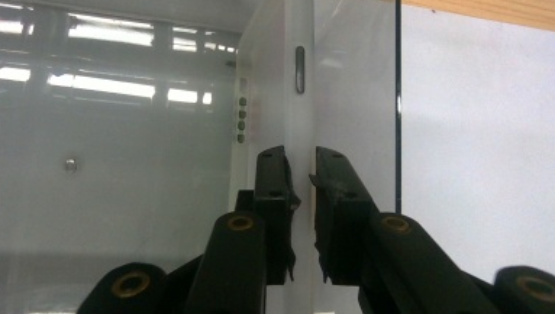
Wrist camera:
What margin of depth does the point at x=70, y=5 have over the point at x=306, y=116? Give it in inches. -> 2.9 inches
What depth does the camera see the point at x=12, y=227 at? Give it in inches. -> 5.7 inches
What's the z-distance of the point at x=139, y=164 from the camera? Give it in inches. -> 6.2 inches
What's the as-the-crow-flies distance from the point at x=70, y=5 to the point at x=12, y=227? Give it in inches. -> 4.6 inches
From where this photo was taken, how far away is the point at x=193, y=184? Give it in inches. -> 6.4 inches
Can you tell how far the point at x=131, y=258 is from the camera? Give it in inches. -> 6.0 inches
